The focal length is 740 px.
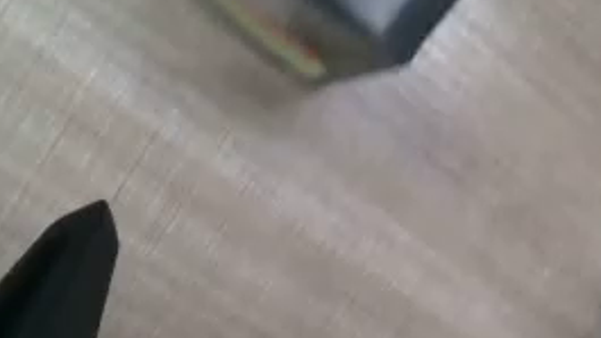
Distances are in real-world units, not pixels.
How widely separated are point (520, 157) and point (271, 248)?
96 millimetres

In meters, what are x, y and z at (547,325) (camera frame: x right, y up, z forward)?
(0.095, -0.060, 0.274)

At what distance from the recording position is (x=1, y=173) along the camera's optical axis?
23.8cm

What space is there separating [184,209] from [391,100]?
0.260 ft

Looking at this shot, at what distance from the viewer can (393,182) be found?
0.852 ft

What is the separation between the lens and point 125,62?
24.3 cm

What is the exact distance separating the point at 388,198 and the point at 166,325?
0.088 m

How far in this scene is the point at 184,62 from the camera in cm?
24.6

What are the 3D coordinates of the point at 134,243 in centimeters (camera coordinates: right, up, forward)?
(-5.4, -2.5, 24.6)

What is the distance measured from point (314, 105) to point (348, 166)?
24 millimetres

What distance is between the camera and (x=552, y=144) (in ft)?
0.883

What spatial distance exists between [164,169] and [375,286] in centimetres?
8.4

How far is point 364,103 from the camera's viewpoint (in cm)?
25.7

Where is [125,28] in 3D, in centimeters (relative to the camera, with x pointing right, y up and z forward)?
(-5.4, 4.3, 24.2)

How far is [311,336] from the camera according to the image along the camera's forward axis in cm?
25.8

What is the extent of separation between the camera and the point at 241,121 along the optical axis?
250 millimetres

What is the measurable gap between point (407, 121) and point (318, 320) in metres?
0.077

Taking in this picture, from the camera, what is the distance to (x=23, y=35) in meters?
0.237
